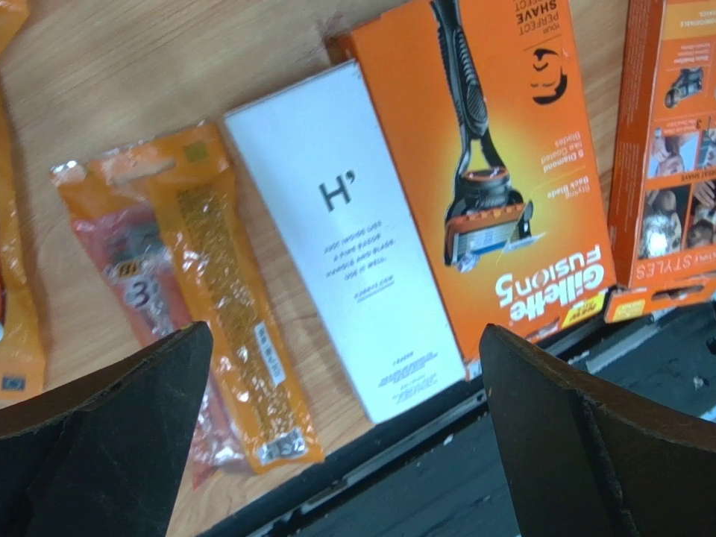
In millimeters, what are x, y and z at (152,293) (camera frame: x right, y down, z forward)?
(-90, 11, 209)

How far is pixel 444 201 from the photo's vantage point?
232 mm

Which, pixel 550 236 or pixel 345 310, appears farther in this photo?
pixel 550 236

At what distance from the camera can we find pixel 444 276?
9.62 inches

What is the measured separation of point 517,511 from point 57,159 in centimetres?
21.4

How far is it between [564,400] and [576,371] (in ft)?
0.05

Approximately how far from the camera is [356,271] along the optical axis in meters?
0.22

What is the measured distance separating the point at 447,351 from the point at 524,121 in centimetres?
11.8

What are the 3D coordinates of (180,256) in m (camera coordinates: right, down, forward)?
(-0.078, -0.005, 0.211)

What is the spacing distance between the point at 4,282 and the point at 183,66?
0.12 metres

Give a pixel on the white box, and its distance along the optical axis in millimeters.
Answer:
(345,241), 212 millimeters

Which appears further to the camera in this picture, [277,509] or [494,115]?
[277,509]

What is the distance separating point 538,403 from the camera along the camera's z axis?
0.10m

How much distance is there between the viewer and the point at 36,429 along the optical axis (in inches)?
2.68

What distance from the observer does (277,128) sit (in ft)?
0.62

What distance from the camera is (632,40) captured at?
0.811 feet

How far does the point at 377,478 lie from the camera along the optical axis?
312 millimetres

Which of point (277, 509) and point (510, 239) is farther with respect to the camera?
point (277, 509)
